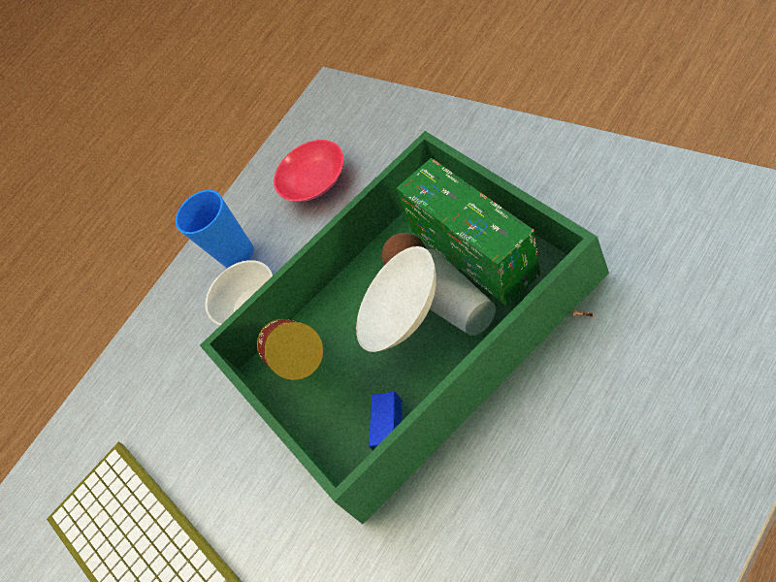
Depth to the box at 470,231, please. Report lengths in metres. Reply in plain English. The box at 470,231 has a depth from the camera of 0.955 metres.
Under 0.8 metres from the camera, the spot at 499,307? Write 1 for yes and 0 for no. 0
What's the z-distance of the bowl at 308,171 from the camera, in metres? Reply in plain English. From where the picture was taken, the bowl at 308,171 is about 1.287 metres away.
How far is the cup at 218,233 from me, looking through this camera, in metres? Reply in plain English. The camera depth at the cup at 218,233 is 1.171 metres.
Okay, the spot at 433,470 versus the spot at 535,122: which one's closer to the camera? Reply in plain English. Measured from the camera, the closer of the spot at 433,470 and the spot at 535,122 is the spot at 433,470.
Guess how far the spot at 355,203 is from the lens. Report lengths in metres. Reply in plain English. The spot at 355,203 appears at a camera distance of 1.115 metres.
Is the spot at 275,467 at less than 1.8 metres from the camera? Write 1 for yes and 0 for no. 1
